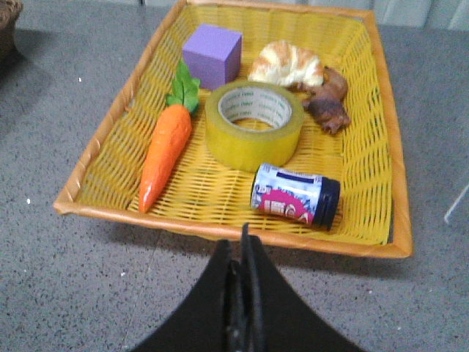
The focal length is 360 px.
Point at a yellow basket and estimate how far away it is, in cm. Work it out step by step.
Location: (204, 201)
Edges: (112, 104), (399, 137)
Span in the image = sqrt((399 - 112)**2 + (137 - 104)**2) = 289 px
Physical span ~ 29.8 cm
Depth = focal length * physical span / span in the image = 360 * 29.8 / 289 = 37.1 cm
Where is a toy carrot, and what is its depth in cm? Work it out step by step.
Location: (173, 128)
Edges: (153, 133), (185, 145)
Span in the image = sqrt((185 - 153)**2 + (145 - 133)**2) = 34 px
Physical span ~ 3.7 cm
Depth = focal length * physical span / span in the image = 360 * 3.7 / 34 = 39.2 cm
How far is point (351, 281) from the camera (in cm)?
32.6
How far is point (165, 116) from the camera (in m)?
0.408
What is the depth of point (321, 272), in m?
0.331
